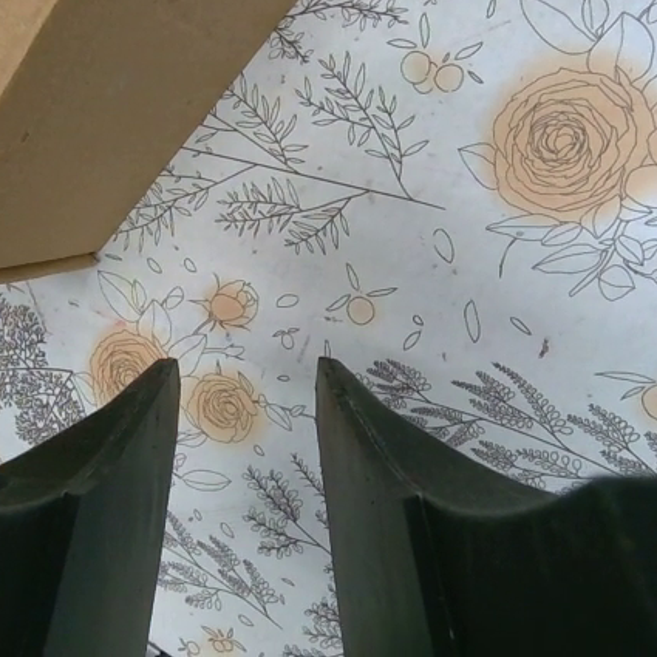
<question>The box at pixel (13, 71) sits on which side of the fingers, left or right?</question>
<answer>From what I can see, left.</answer>
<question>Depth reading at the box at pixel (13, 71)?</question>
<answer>Roughly 5.1 inches from the viewpoint.</answer>
